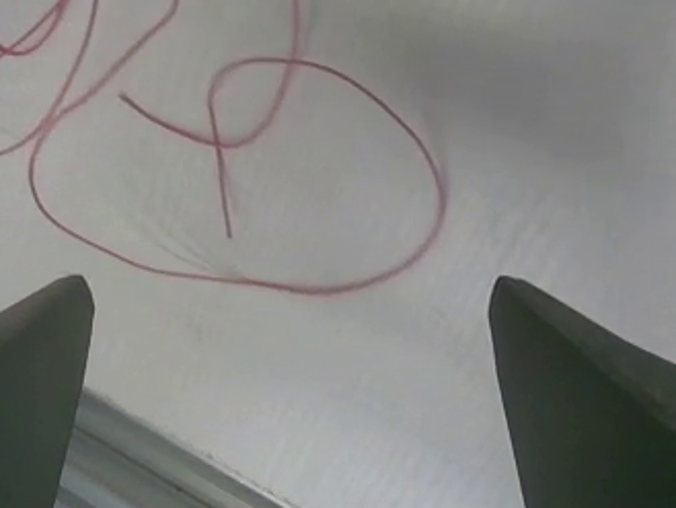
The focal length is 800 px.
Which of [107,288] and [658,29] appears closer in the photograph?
[658,29]

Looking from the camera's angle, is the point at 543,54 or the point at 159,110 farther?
the point at 159,110

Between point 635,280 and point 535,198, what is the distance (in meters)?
0.037

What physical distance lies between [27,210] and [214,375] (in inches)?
3.53

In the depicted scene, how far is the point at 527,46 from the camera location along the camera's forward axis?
0.729 ft

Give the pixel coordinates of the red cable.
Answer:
[249,186]

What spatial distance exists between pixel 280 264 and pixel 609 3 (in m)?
0.125

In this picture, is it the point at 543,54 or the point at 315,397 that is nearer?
the point at 543,54

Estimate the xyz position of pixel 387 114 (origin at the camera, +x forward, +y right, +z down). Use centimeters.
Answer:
(23.8, 1.5, -4.2)

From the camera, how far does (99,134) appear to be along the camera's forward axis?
26.5 cm

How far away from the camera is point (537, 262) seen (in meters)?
0.241

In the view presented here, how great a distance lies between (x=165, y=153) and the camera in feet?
0.855

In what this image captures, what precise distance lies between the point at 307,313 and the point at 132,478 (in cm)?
10.8

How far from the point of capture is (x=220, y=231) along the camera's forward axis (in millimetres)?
264

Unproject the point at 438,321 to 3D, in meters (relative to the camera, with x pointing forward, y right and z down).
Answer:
(0.255, 0.031, 0.020)

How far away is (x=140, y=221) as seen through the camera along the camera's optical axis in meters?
0.271

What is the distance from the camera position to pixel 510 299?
5.57 inches

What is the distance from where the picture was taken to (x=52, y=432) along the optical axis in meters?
0.128
